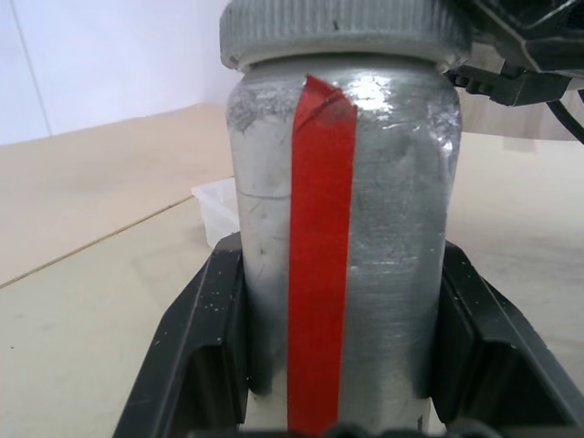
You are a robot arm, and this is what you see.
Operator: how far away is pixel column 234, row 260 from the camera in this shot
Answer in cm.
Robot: Pixel column 234, row 260 sits about 7.4 cm away.
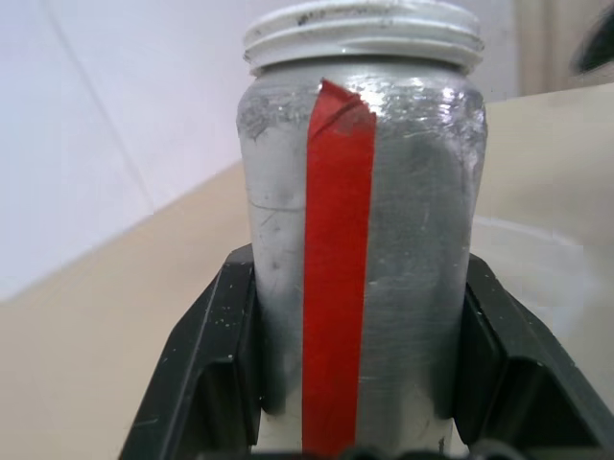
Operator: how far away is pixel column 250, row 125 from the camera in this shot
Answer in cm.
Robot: Pixel column 250, row 125 sits about 6.2 cm away.
